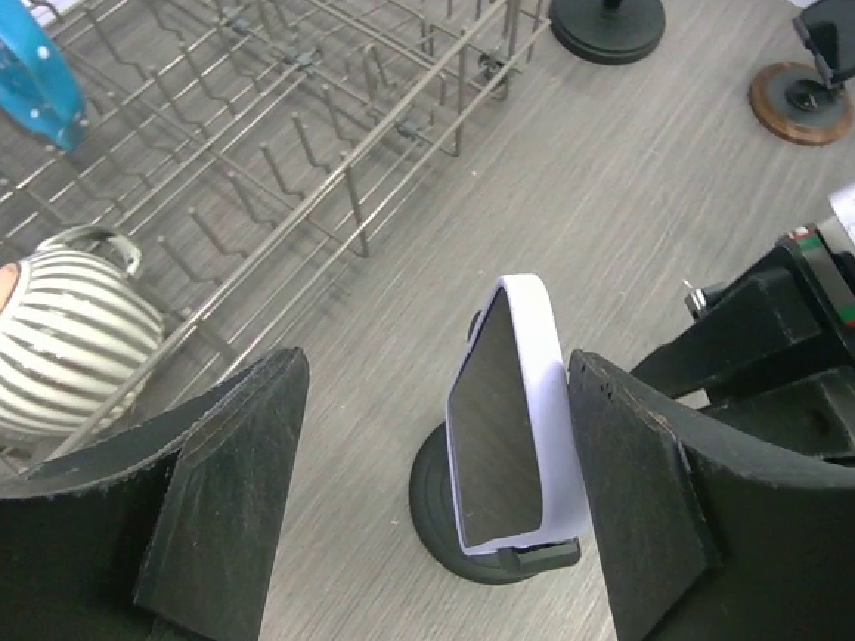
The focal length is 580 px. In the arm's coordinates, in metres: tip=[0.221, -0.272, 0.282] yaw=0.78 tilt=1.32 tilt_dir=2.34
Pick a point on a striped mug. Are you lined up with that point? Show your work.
Striped mug: pixel (56, 338)
Where the gripper would land if lowered vertically: (428, 484)
Offset right in the image ≈ -0.182 m
Offset up in the image ≈ 0.052 m
Image right, in the arm's axes = (cos(yaw), sin(yaw)) = (cos(0.78), sin(0.78)) = (0.711, 0.703)
Image up, in the arm's axes = (-sin(yaw), cos(yaw)) = (-0.703, 0.711)
Move = offset right × image right + offset up × image up = -0.182 × (0.711, 0.703) + 0.052 × (-0.703, 0.711) = (-0.166, -0.091) m
New position = tip + move = (0.221, -0.272) + (-0.166, -0.091) = (0.055, -0.363) m
Distance to move = √((-0.166)² + (-0.091)²) = 0.189 m
Lined up (within 0.02 m)? 0.189 ≥ 0.02, so no
